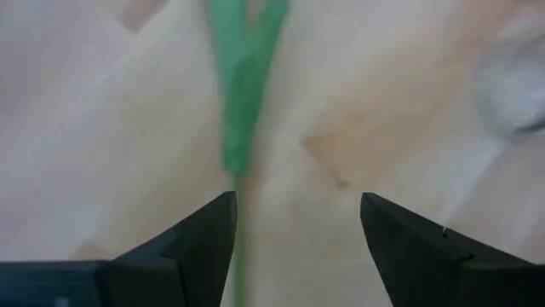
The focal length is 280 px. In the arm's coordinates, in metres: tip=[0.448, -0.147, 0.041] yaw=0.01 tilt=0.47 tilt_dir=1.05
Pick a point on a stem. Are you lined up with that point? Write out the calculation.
Stem: pixel (243, 111)
Where the gripper would land: (280, 197)
Offset right in the picture ≈ -0.019 m
Offset up in the picture ≈ 0.042 m
Picture right, in the arm's axes = (cos(yaw), sin(yaw)) = (cos(0.01), sin(0.01)) = (1.000, 0.010)
Picture up, in the arm's axes = (-sin(yaw), cos(yaw)) = (-0.010, 1.000)
Move = offset right × picture right + offset up × picture up = -0.019 × (1.000, 0.010) + 0.042 × (-0.010, 1.000) = (-0.019, 0.042) m
New position = tip + move = (0.448, -0.147) + (-0.019, 0.042) = (0.429, -0.105) m
Length of the move = √((-0.019)² + 0.042²) = 0.046 m
Lined up (within 0.02 m)? 0.046 ≥ 0.02, so no
